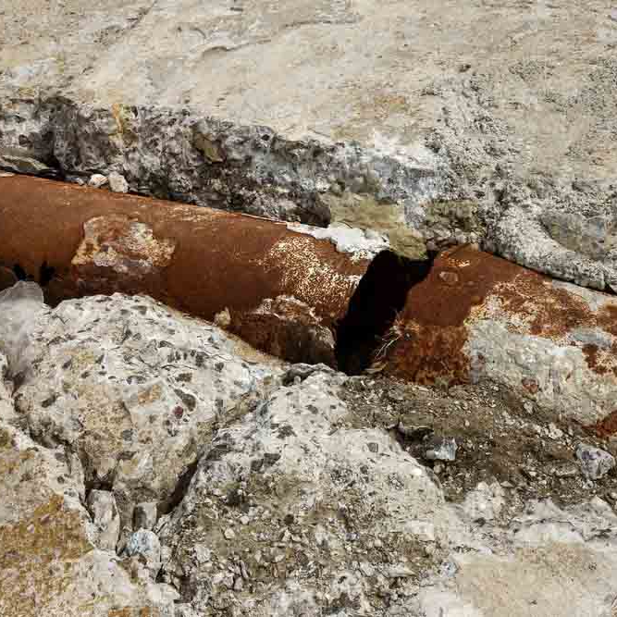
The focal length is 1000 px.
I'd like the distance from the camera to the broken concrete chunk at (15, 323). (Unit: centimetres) The depth is 112.4cm.
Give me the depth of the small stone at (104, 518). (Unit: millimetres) It's roughly 927mm from the lens.
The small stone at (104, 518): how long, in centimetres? Probably 5.6cm.
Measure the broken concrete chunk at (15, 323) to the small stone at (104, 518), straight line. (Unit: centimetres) Best guess: 30.2cm.
